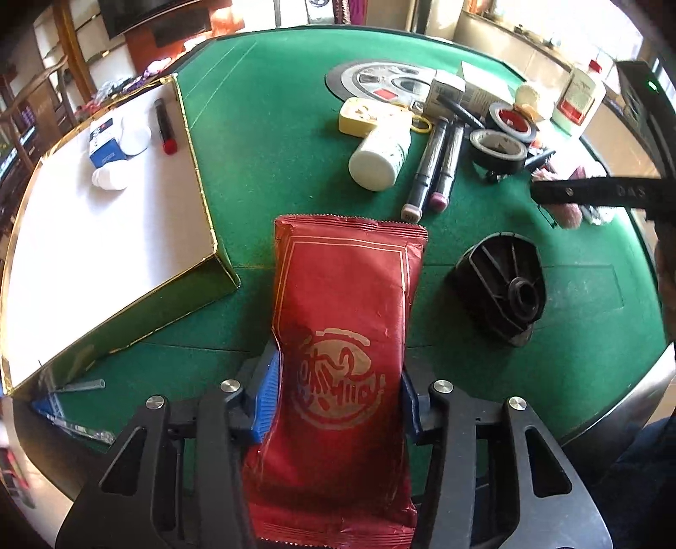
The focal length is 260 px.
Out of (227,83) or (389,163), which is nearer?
(389,163)

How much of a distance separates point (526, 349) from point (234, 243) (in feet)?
0.669

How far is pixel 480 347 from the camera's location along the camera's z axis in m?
0.134

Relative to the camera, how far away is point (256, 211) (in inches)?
6.62

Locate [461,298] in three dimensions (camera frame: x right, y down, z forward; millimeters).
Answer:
(76, 13, 144)

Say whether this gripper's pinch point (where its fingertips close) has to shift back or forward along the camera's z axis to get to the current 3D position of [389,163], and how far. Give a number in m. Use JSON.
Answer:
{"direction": "forward", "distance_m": 0.021}

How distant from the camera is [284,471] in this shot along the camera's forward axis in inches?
3.00

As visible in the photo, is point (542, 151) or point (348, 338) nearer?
point (348, 338)

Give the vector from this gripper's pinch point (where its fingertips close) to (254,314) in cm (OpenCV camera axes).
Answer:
(-4.4, -1.4, 0.8)

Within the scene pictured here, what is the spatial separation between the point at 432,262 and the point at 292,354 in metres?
0.106

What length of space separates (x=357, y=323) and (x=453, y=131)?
0.214 metres

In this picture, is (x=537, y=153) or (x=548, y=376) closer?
(x=548, y=376)

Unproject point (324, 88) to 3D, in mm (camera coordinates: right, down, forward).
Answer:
(-12, -223, 250)

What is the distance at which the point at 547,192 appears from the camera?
0.144 metres

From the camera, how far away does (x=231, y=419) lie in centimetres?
6.5

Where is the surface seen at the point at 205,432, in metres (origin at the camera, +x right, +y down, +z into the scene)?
(-0.035, 0.042, 0.055)

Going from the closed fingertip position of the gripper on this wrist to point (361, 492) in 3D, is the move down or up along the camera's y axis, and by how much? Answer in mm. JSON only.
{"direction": "down", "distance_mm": 46}

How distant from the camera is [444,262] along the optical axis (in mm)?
157

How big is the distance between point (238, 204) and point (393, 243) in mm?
113

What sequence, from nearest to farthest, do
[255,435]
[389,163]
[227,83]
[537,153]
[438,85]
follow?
1. [255,435]
2. [389,163]
3. [438,85]
4. [537,153]
5. [227,83]

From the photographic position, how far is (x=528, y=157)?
0.204m

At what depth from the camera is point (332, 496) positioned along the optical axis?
7.2 cm

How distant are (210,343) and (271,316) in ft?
0.127

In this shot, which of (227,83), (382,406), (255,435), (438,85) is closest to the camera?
(255,435)

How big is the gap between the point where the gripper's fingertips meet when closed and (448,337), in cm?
6.5

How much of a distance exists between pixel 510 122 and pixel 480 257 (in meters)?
0.218

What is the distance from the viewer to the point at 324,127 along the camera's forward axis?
212mm
